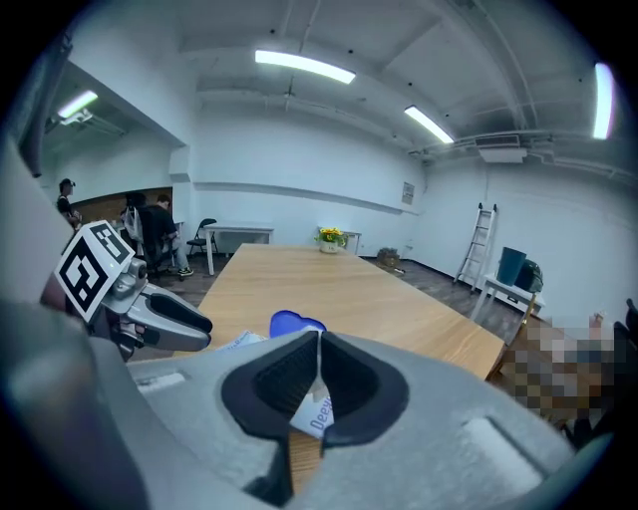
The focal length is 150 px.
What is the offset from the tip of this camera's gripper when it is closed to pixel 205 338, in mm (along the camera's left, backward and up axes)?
(133, -35, -47)

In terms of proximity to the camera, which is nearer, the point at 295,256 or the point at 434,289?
the point at 295,256

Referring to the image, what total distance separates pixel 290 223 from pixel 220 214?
134.3 cm

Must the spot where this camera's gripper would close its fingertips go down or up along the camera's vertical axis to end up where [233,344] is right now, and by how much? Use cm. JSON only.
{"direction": "down", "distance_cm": 10.6}

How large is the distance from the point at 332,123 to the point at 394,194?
7.163 feet

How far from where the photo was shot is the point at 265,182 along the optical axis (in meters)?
2.47

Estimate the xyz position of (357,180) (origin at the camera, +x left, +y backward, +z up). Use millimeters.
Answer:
(-761, -2992, 1617)

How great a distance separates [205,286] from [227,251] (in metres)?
1.19

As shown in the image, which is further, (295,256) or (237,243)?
(237,243)

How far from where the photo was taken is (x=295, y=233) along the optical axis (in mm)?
2973

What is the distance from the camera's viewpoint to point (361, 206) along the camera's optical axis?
3.26 metres

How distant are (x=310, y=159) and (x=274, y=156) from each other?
2.204ft

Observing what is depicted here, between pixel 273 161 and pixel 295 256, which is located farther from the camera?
pixel 273 161

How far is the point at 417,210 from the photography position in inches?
148.53

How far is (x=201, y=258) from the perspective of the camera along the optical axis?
2.40 metres

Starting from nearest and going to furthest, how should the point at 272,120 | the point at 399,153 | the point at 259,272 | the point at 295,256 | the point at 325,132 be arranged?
the point at 259,272
the point at 295,256
the point at 272,120
the point at 325,132
the point at 399,153

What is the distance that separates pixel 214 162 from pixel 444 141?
4.33 meters

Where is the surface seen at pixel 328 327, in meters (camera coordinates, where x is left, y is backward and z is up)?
(-0.015, -0.330, -0.167)

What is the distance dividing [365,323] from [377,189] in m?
3.52

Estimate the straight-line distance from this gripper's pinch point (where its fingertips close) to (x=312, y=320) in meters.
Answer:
0.17

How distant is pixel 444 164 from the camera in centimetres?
295.6

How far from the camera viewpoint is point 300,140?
7.865 feet

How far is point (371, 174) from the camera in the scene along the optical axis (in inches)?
119.87

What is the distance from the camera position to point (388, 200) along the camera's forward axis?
338.7 centimetres

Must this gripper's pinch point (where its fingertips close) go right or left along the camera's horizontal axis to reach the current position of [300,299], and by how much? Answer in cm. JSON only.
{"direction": "left", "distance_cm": 5.7}

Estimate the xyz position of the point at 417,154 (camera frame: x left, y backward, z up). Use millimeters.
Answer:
(-2458, -3065, 2612)

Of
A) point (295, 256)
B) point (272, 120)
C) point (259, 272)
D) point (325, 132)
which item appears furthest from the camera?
point (325, 132)
